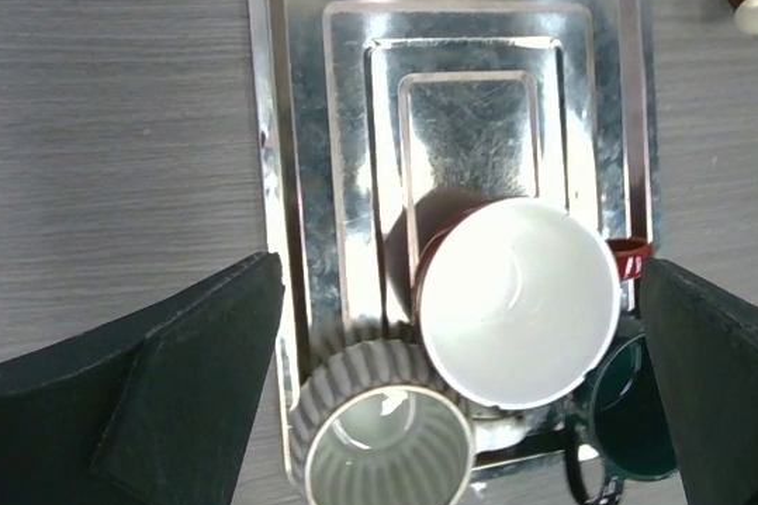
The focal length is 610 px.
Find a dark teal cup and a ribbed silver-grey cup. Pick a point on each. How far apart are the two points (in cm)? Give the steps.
Dark teal cup: at (616, 419), depth: about 40.0 cm
Ribbed silver-grey cup: at (380, 440), depth: about 36.5 cm
Offset in the image plane: about 15.1 cm
Depth offset = 40.0 - 36.5 = 3.5 cm
Distance = sqrt(offset in the image plane^2 + depth offset^2) = sqrt(15.1^2 + 3.5^2) = 15.5 cm
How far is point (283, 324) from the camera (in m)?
0.365
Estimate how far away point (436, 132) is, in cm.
38.6
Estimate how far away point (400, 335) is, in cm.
38.5
